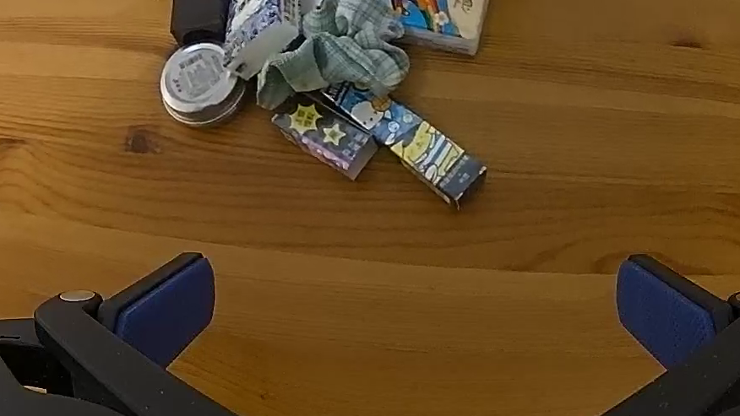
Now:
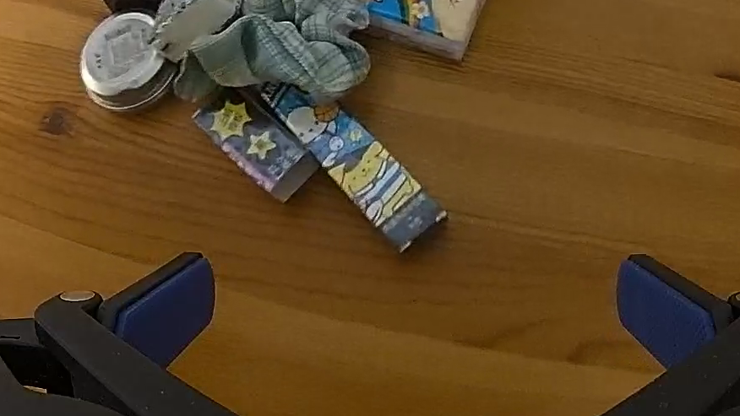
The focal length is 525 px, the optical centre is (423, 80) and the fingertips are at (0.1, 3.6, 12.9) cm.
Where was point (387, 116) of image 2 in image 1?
[426, 103]
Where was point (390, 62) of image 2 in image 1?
[421, 62]
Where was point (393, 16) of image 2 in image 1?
[419, 25]
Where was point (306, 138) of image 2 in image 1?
[368, 125]
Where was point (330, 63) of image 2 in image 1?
[383, 64]
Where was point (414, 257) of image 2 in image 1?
[462, 208]
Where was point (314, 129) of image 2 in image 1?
[374, 118]
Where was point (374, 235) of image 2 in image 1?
[430, 193]
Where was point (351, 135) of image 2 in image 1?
[404, 118]
